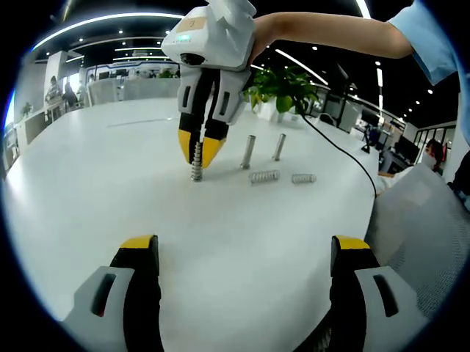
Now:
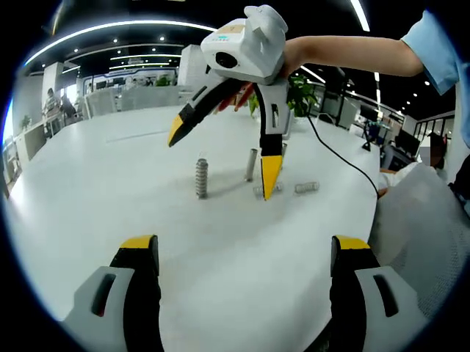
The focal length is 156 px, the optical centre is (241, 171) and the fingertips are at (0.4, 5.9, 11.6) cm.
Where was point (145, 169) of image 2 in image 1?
[142, 155]
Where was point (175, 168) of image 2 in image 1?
[173, 155]
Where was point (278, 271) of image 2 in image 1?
[274, 262]
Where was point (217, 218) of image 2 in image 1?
[212, 204]
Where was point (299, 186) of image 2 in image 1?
[296, 177]
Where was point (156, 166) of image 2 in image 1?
[154, 153]
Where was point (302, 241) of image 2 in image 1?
[299, 231]
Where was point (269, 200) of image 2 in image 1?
[265, 188]
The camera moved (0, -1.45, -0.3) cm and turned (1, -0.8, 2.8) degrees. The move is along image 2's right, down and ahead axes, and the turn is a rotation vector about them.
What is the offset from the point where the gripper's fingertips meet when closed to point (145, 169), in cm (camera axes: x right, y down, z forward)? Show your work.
In image 1: (142, 155)
Lens distortion: too large to triangulate
Depth ≈ 25.9 cm
Right of the camera ≈ -18.6 cm
Down from the camera ≈ -0.3 cm
From the fingertips = (right, down, depth) - fingertips = (-18.6, -0.3, 25.9) - (0.4, 5.9, 11.6) = (-19.0, -6.2, 14.3) cm
Would the fingertips close on that exact spot? no
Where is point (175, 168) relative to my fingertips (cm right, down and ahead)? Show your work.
In image 1: (173, 155)
Lens distortion: small
Corrected for the turn = (173, 155) rotated by (-1, 0.8, -2.8) degrees = (175, 161)
Disparity in y = 161 - 168 = -7 px, too small to triangulate
Depth ≈ 28.0 cm
Right of the camera ≈ -12.6 cm
Down from the camera ≈ -0.6 cm
From the fingertips = (right, down, depth) - fingertips = (-12.6, -0.6, 28.0) - (0.4, 5.9, 11.6) = (-13.0, -6.5, 16.4) cm
Would the fingertips close on that exact spot? no
